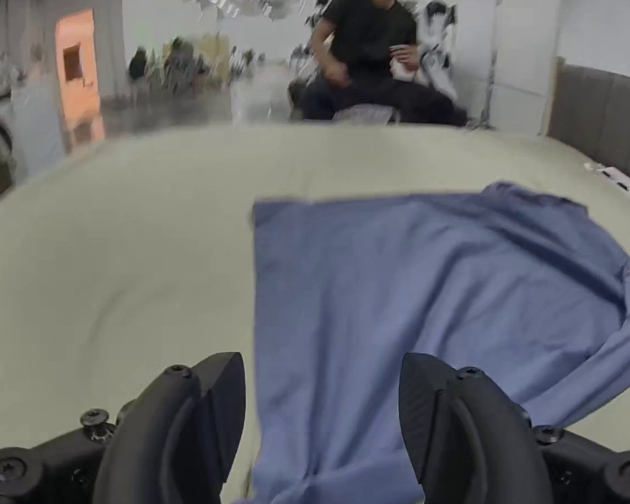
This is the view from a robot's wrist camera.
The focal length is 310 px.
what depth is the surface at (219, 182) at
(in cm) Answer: 60.0
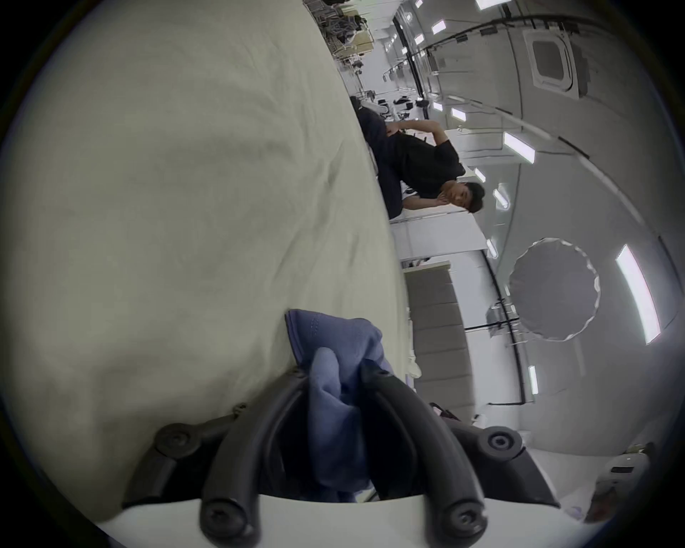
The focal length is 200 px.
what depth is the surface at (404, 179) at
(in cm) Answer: 134.9
